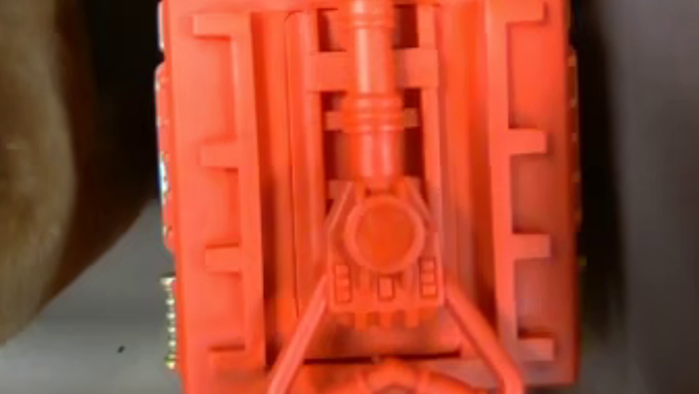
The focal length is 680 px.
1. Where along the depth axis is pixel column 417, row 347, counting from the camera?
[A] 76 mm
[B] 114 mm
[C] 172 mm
[A]
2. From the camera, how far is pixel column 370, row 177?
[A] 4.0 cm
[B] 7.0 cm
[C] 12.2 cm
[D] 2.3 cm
[B]
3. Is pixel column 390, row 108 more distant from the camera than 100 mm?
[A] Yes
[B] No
[B]
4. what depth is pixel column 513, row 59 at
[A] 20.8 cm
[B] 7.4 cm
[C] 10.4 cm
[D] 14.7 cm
[B]
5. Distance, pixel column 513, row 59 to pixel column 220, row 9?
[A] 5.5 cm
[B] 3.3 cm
[B]
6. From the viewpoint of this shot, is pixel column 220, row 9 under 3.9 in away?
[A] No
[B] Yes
[B]
